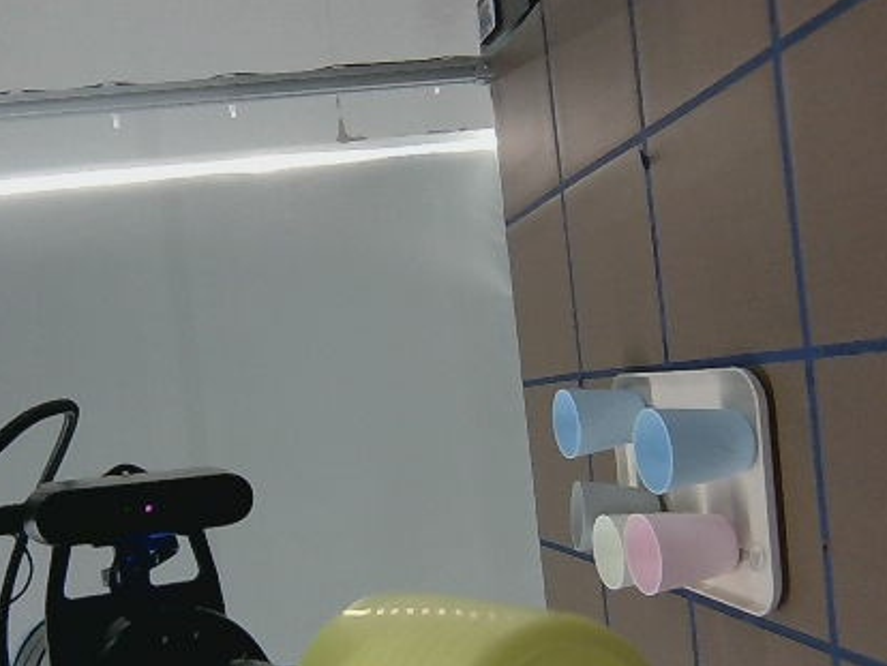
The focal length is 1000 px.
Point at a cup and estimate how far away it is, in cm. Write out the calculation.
Position in the image: (684, 448)
Endpoints: (635, 451), (755, 451)
Span in pixels = 755 − 635 = 120 px
Actual span ≈ 10.3 cm
Distance from the camera = focal length × actual span ÷ span in pixels = 1000 × 10.3 ÷ 120 = 85.8 cm
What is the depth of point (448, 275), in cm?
239.6
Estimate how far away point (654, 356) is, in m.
1.049
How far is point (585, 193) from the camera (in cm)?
117.1
